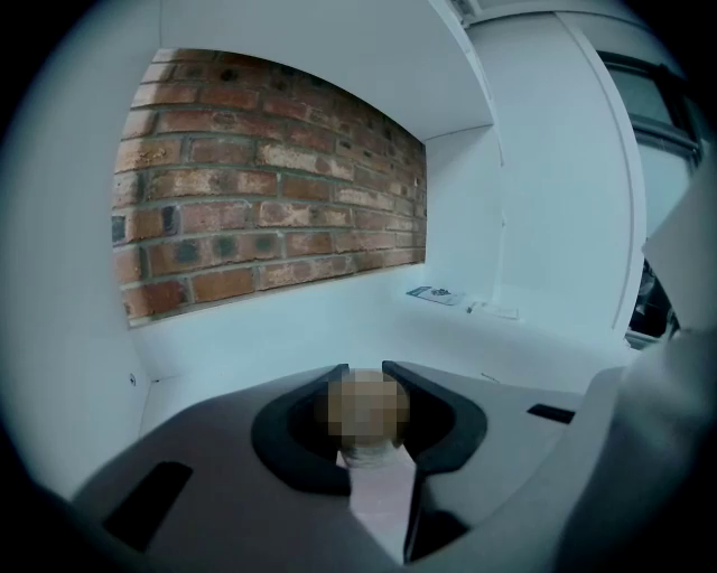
1. 800 millimeters — is point [347, 219] closer than that to the camera? Write 1 for yes and 0 for no.
1
2. What's the camera's distance to point [424, 237]? I need it in mm.
686
3. checking depth order, point [322, 325] or point [231, 242] nearer the camera?
point [231, 242]
4. Report the depth value at point [308, 299]. I need it in mm.
312
5. Find the distance between point [322, 325] and point [257, 319]. I need it in mm.
120
6. depth of point [257, 319]
I need it in mm.
249
7. What's the camera's distance to point [254, 196]? I need it in mm.
252
